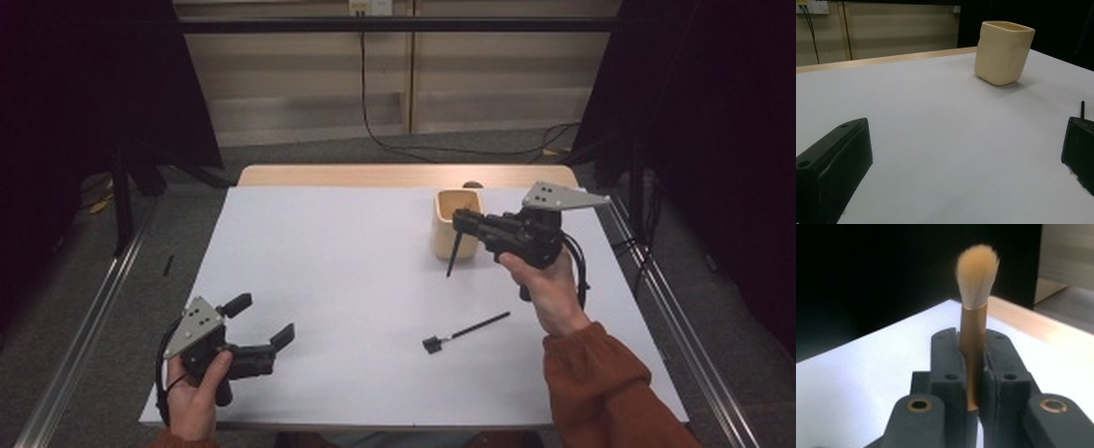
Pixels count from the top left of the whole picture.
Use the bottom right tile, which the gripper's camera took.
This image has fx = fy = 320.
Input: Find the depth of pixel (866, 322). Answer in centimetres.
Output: Looks like 124.7 centimetres.
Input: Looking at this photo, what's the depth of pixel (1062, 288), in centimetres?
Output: 213.5 centimetres, roughly.
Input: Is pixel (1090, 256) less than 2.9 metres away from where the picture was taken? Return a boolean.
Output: True
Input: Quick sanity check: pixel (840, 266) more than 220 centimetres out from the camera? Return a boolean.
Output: False
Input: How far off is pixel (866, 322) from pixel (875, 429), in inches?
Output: About 35.9 inches apart.
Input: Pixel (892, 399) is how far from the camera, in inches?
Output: About 16.6 inches from the camera.
